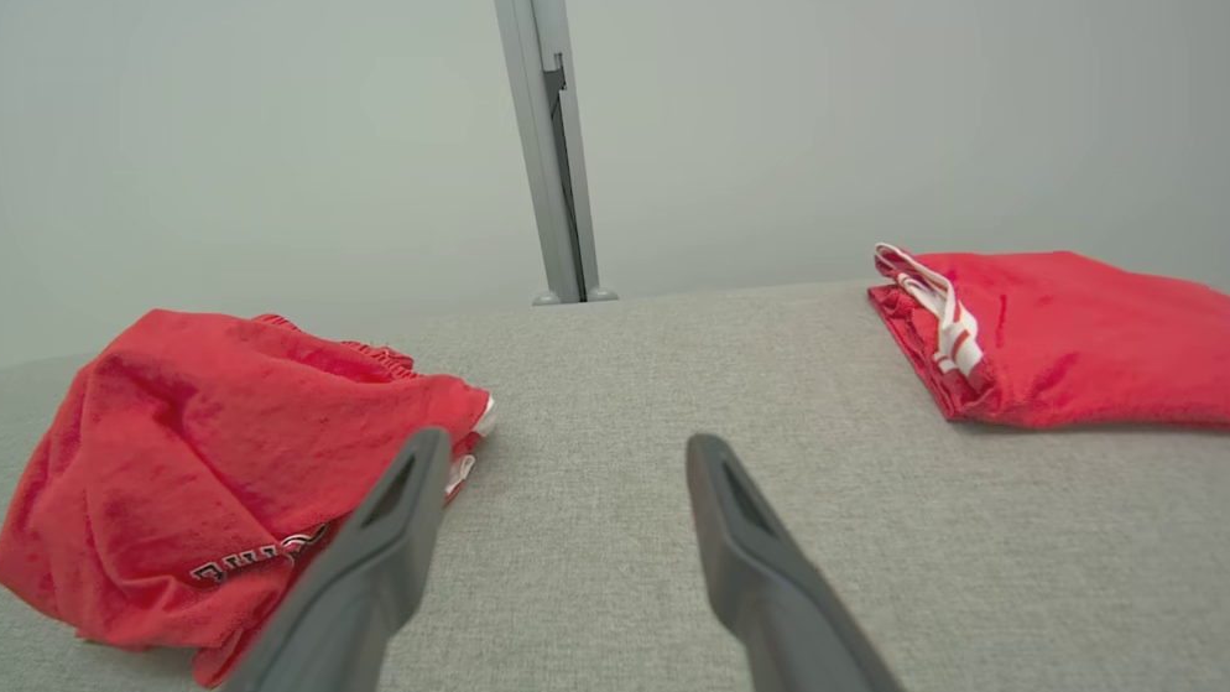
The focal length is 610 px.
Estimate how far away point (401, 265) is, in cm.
77.2
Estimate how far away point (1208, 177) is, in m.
0.604
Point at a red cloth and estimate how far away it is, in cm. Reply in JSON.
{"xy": [234, 425], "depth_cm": 21.8}
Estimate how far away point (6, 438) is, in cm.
40.8
